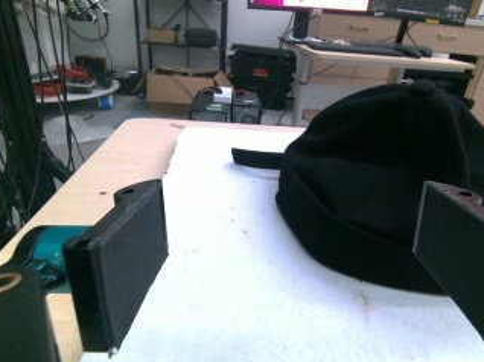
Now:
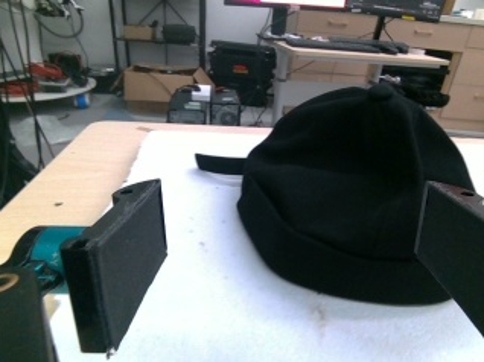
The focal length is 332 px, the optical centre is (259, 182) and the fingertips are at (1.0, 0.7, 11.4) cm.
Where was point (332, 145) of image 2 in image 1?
[372, 139]
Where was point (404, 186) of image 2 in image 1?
[448, 179]
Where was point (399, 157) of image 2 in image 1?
[443, 151]
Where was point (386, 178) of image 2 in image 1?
[429, 171]
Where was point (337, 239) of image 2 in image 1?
[382, 228]
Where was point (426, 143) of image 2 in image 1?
[470, 139]
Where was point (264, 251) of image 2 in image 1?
[304, 240]
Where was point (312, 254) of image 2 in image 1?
[356, 242]
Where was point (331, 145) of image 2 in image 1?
[371, 139]
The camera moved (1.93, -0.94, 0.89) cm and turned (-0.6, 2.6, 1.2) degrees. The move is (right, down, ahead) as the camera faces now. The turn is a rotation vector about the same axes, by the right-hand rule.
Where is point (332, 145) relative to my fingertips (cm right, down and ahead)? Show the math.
In image 1: (372, 139)
Lens distortion: small
Corrected for the turn = (372, 139) rotated by (0.6, -2.6, -1.2) degrees = (355, 134)
Parallax in x = 355 - 332 = 23 px
Pixels from centre = 355 - 259 = 96 px
Depth = (focal length * move right - pixels from centre * move ahead) / parallax = (332 * 1.93 - 96 * 0.89) / 23 = (640.76 - 85.44) / 23 = 555.32 / 23 = 24.1 cm
Right of the camera = (x - centre x) * depth / focal length = (332 - 259) * 24.1 / 332 = 5.3 cm
Down from the camera = (y - centre y) * depth / focal length = (145 - 182) * 24.1 / 332 = -2.7 cm
From the fingertips = (right, down, depth) - fingertips = (5.3, -2.7, 24.1) - (1.0, 0.7, 11.4) = (4.3, -3.4, 12.7) cm
Is that point where the fingertips would close? no
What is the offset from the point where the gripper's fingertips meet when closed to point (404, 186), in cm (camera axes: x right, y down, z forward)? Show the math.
In image 1: (448, 179)
Lens distortion: small
Corrected for the turn = (448, 179) rotated by (0.6, -2.6, -1.2) degrees = (428, 172)
Parallax in x = 428 - 404 = 24 px
Pixels from centre = 428 - 259 = 169 px
Depth = (focal length * move right - pixels from centre * move ahead) / parallax = (332 * 1.93 - 169 * 0.89) / 24 = (640.76 - 150.41) / 24 = 490.35 / 24 = 20.4 cm
Right of the camera = (x - centre x) * depth / focal length = (404 - 259) * 20.4 / 332 = 8.9 cm
Down from the camera = (y - centre y) * depth / focal length = (186 - 182) * 20.4 / 332 = 0.2 cm
From the fingertips = (right, down, depth) - fingertips = (8.9, 0.2, 20.4) - (1.0, 0.7, 11.4) = (7.9, -0.5, 9.0) cm
Is that point where the fingertips would close? no
